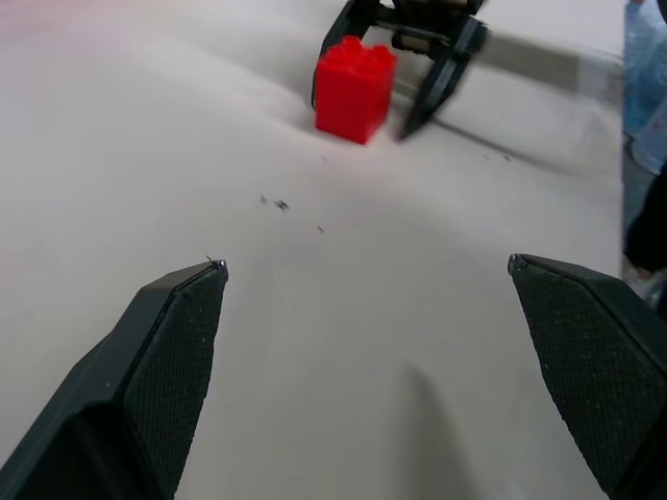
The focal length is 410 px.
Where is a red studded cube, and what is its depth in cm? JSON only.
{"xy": [355, 73], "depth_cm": 19.8}
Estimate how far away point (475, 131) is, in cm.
23.8
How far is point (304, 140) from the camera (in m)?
0.223
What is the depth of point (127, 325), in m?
0.068
